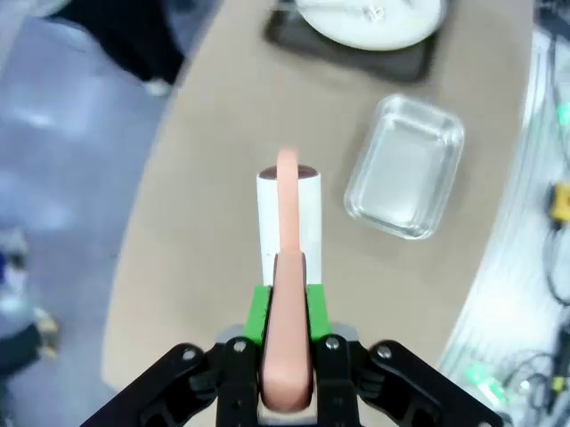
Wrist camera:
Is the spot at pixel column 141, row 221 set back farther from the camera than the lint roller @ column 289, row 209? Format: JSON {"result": true}
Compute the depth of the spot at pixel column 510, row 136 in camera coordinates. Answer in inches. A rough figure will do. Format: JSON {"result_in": 17}
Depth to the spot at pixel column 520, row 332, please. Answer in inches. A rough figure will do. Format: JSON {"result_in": 22}
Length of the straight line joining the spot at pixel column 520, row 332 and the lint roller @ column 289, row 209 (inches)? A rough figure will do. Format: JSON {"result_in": 28}
